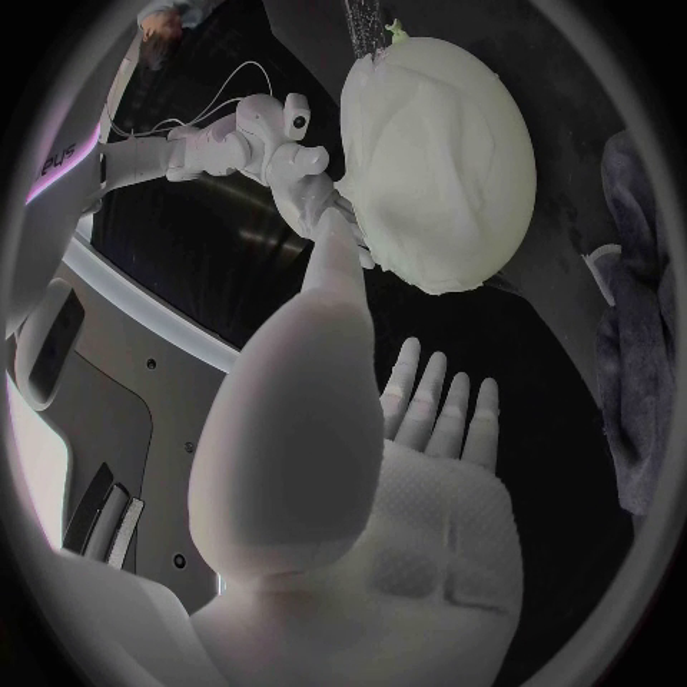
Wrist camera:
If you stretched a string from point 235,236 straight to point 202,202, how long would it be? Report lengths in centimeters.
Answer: Best guess: 27.2 centimeters.
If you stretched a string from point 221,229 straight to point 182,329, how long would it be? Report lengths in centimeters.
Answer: Best guess: 71.0 centimeters.
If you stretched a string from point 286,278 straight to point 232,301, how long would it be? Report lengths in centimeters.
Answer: Best guess: 45.4 centimeters.
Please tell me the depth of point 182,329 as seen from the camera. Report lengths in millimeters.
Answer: About 1179 millimeters.
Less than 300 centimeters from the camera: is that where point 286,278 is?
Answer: Yes.
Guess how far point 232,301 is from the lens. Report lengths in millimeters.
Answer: About 1310 millimeters.
